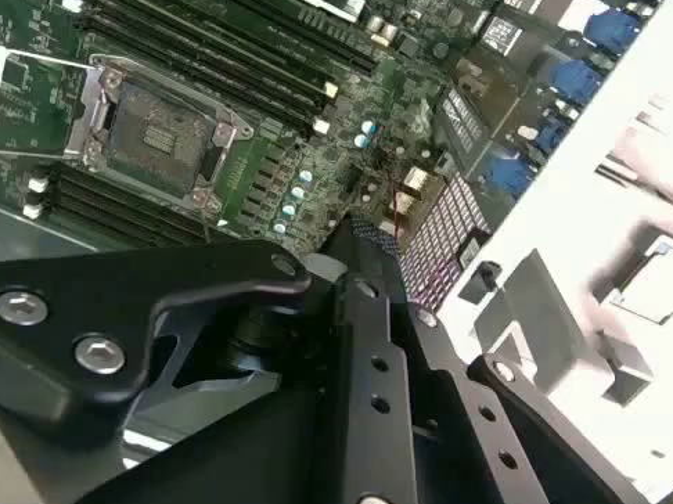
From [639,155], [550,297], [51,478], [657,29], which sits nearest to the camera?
[51,478]

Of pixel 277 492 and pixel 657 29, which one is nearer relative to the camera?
pixel 277 492

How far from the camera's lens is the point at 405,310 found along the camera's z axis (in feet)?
0.428

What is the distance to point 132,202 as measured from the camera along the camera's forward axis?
0.365 meters

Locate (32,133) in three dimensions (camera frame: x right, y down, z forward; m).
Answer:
(-0.193, -0.075, 0.344)

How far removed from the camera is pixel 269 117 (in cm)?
33.7

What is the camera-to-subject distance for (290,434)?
3.21 inches

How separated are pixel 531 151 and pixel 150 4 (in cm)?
22.3

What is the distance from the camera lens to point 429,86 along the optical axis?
328 millimetres

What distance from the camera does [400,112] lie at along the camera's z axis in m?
0.335

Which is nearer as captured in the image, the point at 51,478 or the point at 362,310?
the point at 51,478

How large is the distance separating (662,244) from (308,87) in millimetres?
259

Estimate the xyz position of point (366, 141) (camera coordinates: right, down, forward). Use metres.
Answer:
(0.018, -0.066, 0.336)

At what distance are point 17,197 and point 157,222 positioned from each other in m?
0.096

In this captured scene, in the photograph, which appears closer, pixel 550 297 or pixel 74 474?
pixel 74 474

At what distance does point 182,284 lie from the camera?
0.309 feet

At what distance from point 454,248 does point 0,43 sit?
0.934ft

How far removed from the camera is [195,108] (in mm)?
332

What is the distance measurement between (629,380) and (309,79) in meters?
0.322

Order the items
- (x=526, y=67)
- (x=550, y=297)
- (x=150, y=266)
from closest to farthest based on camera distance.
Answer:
(x=150, y=266)
(x=526, y=67)
(x=550, y=297)

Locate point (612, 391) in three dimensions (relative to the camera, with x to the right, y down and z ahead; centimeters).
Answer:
(21.4, 10.8, 42.3)

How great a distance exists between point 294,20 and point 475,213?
0.151 m

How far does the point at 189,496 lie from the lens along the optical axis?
0.063 metres
